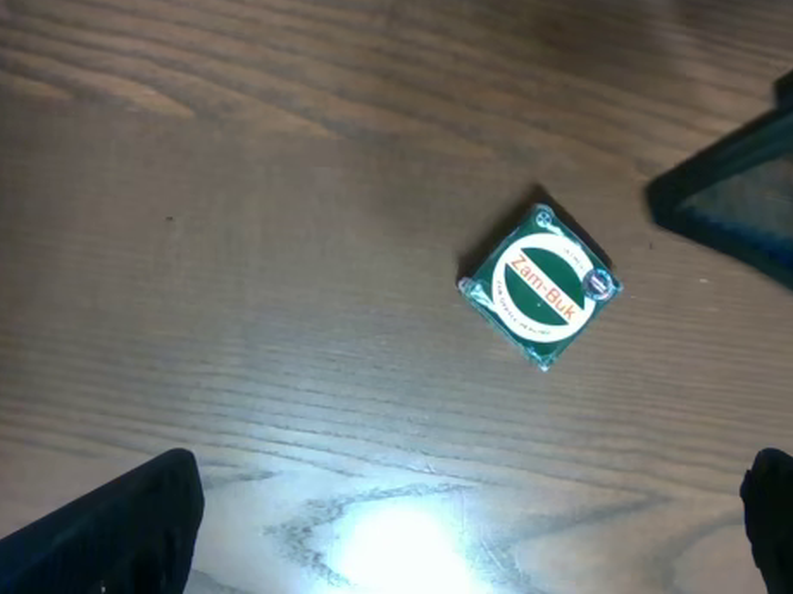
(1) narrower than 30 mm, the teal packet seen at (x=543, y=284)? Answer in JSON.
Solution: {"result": false}
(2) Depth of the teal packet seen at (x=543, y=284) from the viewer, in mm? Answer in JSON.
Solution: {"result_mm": 291}
